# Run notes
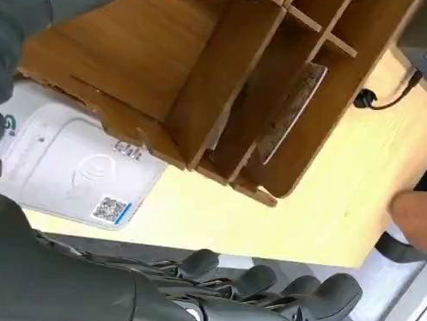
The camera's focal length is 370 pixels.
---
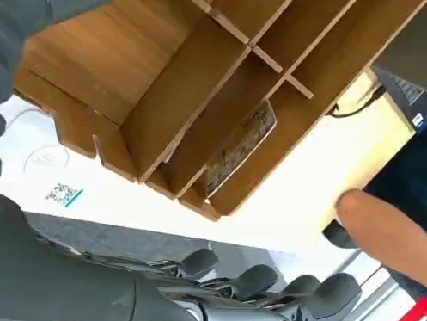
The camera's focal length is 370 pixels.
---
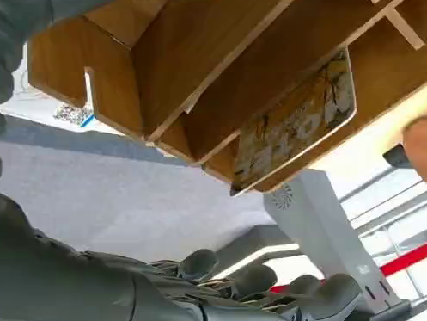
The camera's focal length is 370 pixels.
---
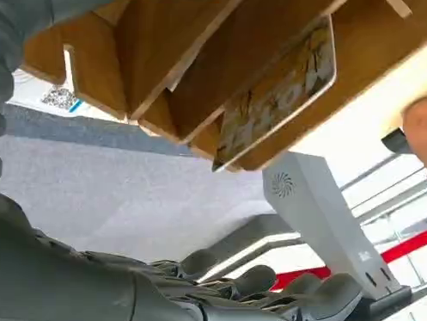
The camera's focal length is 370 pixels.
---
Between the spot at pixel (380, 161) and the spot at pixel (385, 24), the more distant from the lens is the spot at pixel (380, 161).
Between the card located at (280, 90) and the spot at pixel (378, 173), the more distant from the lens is the spot at pixel (378, 173).
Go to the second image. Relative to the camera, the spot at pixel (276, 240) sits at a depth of 60.5 centimeters.
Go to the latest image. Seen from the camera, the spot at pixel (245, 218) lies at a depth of 319.2 centimeters.
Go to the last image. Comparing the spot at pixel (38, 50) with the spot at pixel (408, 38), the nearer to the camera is the spot at pixel (408, 38).
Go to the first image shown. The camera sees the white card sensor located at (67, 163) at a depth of 26.4 centimeters.
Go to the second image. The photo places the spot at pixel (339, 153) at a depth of 52.0 centimeters.
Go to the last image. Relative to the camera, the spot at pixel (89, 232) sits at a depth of 243.5 centimeters.
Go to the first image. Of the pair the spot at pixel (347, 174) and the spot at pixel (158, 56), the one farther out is the spot at pixel (347, 174).
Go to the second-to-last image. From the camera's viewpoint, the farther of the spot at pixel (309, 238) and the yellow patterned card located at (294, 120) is the spot at pixel (309, 238).
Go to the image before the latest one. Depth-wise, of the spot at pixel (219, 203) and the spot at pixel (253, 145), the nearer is the spot at pixel (253, 145).
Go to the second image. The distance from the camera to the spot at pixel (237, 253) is 133.6 centimeters.
